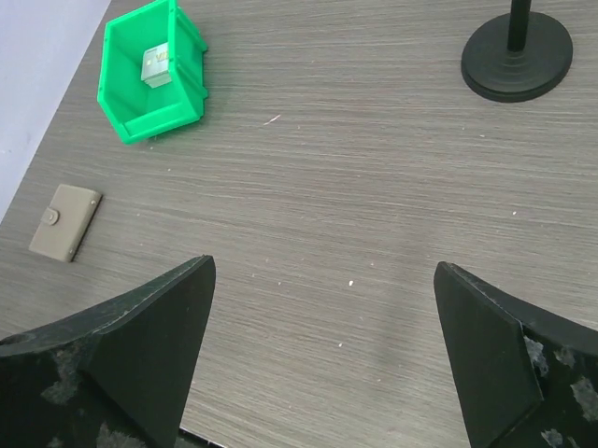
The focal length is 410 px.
Pixel (x=112, y=294) — depth? Reply in plain English. Answer: Somewhere near 52.9 centimetres.
What's the distance to pixel (x=319, y=251) from the camera position? Reply in plain English. Answer: It's roughly 43.8 centimetres from the lens.
In this picture, how far from the camera is pixel (x=17, y=68)? Reply in plain English. Answer: It's about 70.6 centimetres away.
